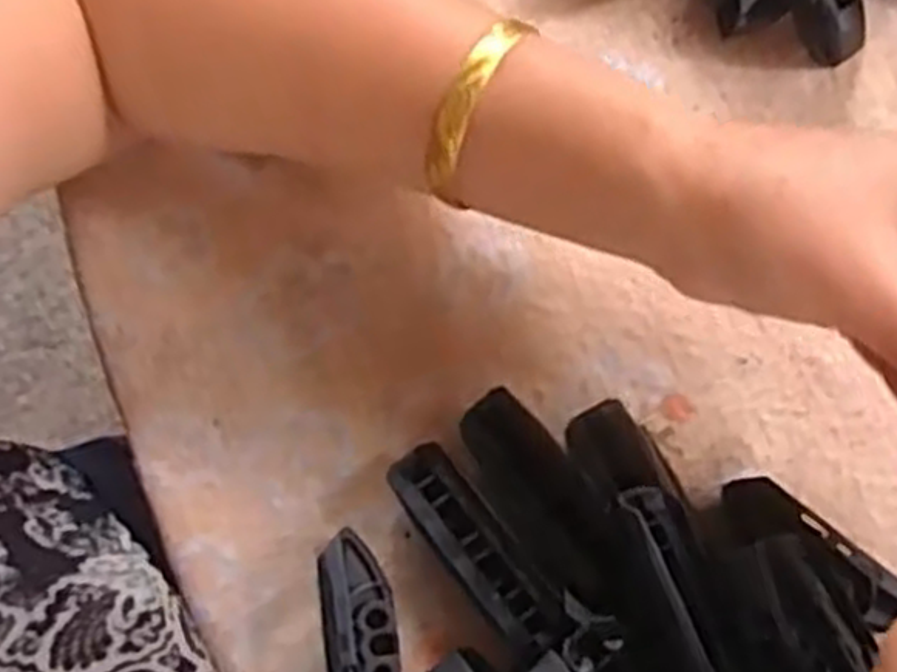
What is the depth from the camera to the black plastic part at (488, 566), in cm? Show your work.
Edge pixels: (402, 458), (550, 646)
True size parallel to the image plane ~ 7.5 cm
Size in pixels = sqrt((550 - 402)**2 + (646 - 458)**2) = 239 px
Focal length ~ 1040 px
Distance from the camera = focal length * true size / size in pixels = 1040 * 7.5 / 239 = 32.6 cm
